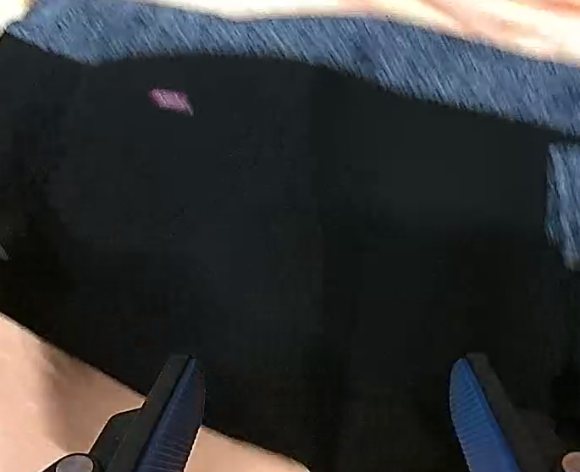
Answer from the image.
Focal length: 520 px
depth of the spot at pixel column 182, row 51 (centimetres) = 24
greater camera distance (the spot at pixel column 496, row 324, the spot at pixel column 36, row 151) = spot at pixel column 36, row 151
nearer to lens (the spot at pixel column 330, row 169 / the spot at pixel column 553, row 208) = spot at pixel column 553, row 208
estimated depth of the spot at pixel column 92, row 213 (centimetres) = 25
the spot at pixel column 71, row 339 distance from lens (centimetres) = 25
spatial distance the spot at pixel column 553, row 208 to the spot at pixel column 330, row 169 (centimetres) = 10
